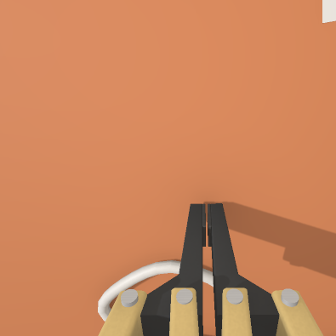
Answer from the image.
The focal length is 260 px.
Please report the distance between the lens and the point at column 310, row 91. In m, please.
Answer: Roughly 0.099 metres.
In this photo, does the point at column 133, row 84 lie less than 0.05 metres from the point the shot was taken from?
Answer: no
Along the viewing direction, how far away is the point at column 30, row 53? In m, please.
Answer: It's about 0.115 metres away.
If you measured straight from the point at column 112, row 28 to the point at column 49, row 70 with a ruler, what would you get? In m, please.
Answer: About 0.033 metres apart.
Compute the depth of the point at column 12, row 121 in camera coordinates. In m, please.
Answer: Around 0.128 metres.
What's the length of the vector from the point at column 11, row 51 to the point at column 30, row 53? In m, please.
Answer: Estimated: 0.008 metres.
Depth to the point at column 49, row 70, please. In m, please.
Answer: 0.116 metres or so.
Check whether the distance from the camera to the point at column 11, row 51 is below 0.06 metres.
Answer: no
